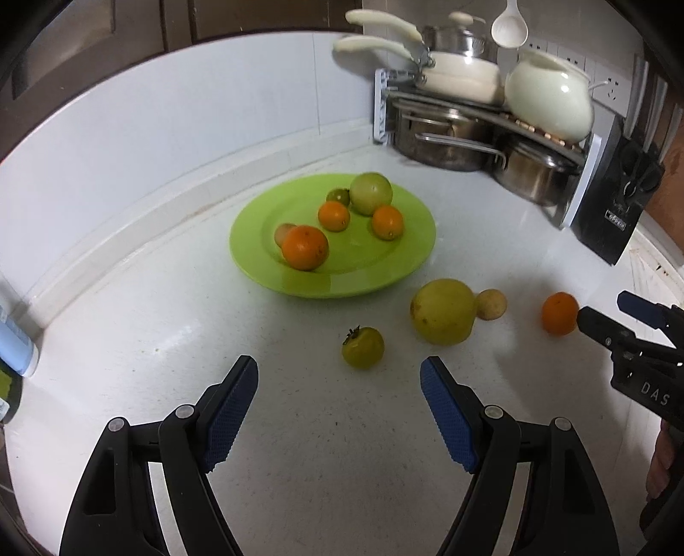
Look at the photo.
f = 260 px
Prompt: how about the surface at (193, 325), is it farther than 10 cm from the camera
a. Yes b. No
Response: a

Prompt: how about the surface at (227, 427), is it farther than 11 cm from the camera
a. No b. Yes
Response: a

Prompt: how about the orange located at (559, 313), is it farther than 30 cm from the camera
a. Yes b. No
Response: b

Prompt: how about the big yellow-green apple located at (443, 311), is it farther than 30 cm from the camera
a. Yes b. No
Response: b

